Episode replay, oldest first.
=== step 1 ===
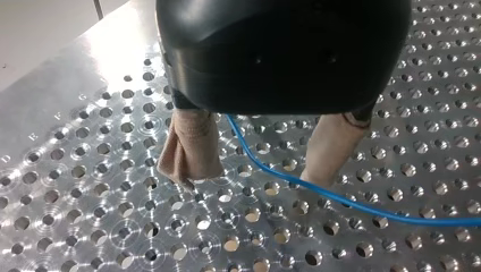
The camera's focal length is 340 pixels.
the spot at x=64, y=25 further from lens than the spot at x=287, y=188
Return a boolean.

True

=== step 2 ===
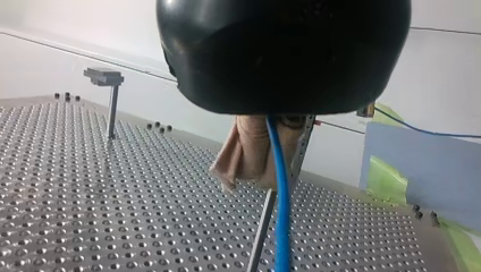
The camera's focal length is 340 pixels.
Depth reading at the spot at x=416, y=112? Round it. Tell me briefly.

46 in.

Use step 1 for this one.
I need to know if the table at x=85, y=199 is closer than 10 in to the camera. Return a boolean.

True

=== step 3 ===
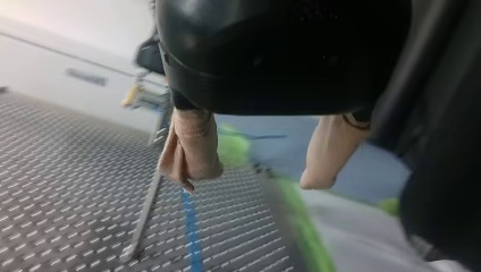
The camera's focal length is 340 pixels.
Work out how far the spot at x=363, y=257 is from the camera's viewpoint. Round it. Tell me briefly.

Its depth is about 20 in.

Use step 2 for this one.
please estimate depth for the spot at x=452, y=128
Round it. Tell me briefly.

Approximately 45 in.

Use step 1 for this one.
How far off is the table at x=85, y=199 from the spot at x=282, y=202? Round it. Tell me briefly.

They're about 5 in apart.

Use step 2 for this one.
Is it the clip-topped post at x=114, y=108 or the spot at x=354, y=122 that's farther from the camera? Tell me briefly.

The spot at x=354, y=122 is the more distant one.

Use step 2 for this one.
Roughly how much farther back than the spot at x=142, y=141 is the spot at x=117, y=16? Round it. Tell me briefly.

I'd say 33 in.

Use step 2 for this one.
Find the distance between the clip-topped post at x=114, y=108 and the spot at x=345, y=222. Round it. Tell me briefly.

Roughly 17 in in a straight line.

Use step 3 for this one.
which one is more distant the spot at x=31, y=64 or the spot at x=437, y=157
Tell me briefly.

My answer is the spot at x=31, y=64.

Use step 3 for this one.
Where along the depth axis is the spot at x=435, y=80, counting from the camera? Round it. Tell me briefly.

The spot at x=435, y=80 sits about 43 in away.

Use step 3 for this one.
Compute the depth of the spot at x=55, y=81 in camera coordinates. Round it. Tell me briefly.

About 41 in from the camera.

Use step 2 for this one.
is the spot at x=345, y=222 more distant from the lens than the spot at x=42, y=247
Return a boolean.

True

